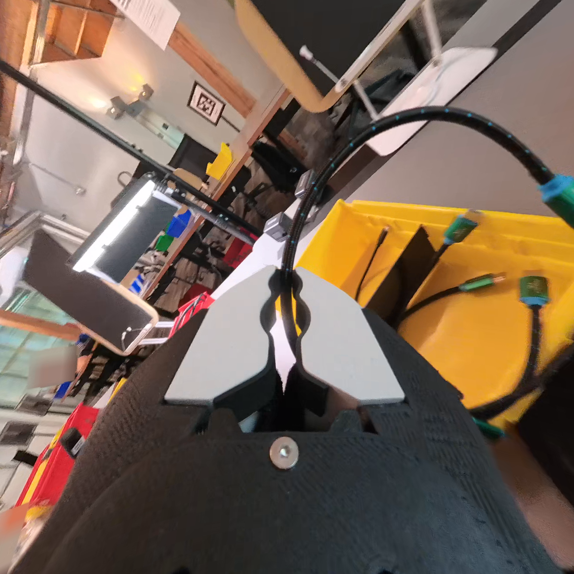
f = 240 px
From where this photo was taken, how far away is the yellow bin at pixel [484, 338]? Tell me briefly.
Roughly 0.9 feet.

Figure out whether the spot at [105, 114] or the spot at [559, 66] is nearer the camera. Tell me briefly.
It's the spot at [559, 66].

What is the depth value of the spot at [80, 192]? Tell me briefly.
Its depth is about 14.5 feet.

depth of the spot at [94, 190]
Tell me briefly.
Depth: 14.6 feet.

